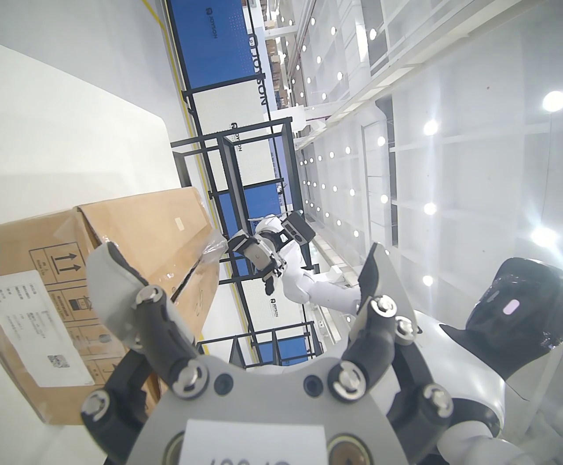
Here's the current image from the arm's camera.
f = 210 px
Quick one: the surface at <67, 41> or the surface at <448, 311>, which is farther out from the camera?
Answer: the surface at <448, 311>
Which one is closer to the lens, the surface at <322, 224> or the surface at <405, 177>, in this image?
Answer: the surface at <405, 177>
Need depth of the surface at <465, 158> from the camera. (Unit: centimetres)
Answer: 323 cm
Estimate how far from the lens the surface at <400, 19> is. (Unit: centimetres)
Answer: 317 cm
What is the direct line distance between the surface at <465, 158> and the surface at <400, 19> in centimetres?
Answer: 257 cm
